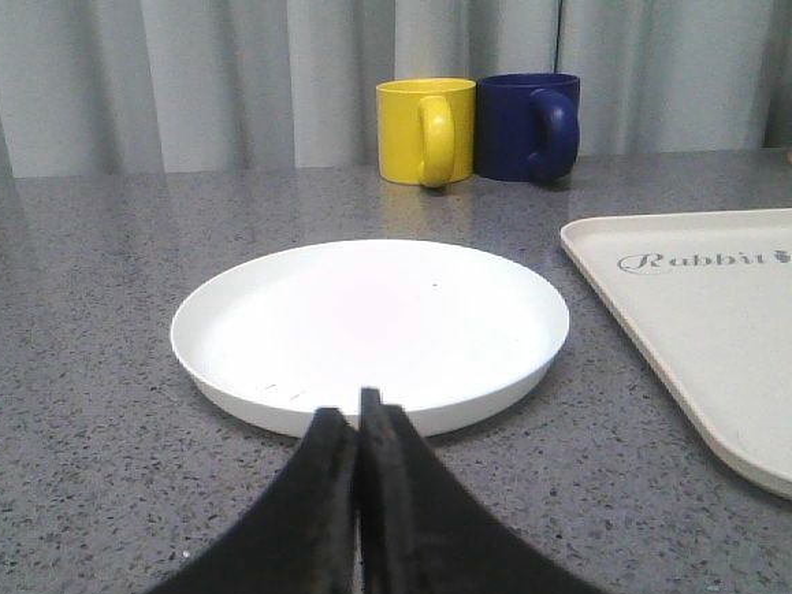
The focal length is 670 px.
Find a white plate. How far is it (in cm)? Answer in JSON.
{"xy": [371, 327], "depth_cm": 34.4}
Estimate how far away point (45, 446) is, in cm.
26.4
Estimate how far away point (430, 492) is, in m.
0.088
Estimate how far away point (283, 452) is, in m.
0.253
